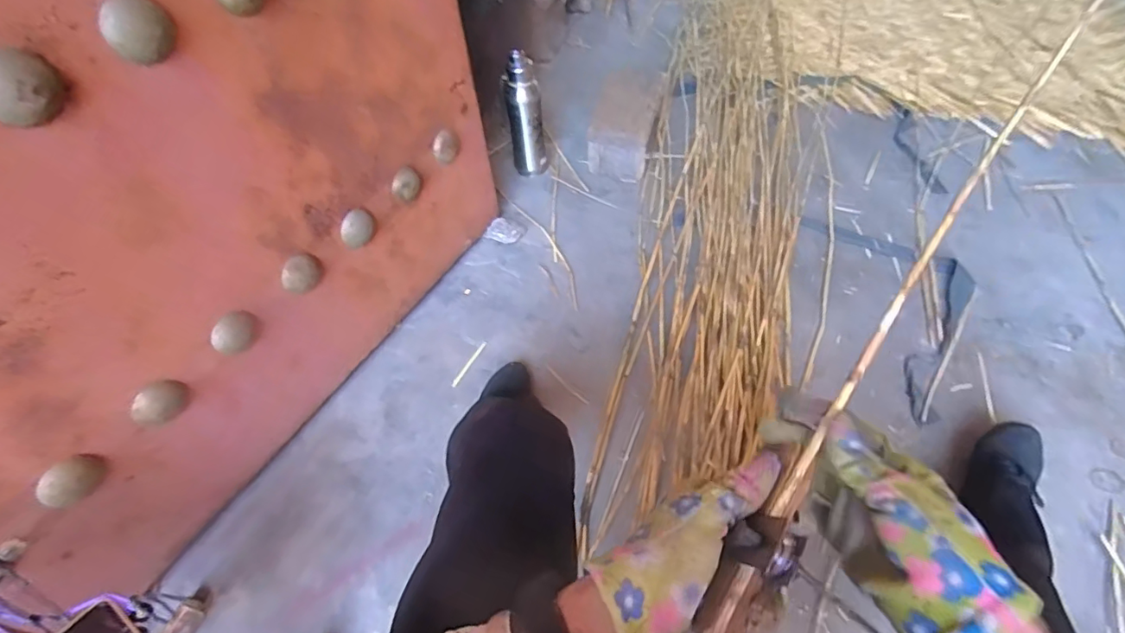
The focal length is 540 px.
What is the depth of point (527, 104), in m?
1.212
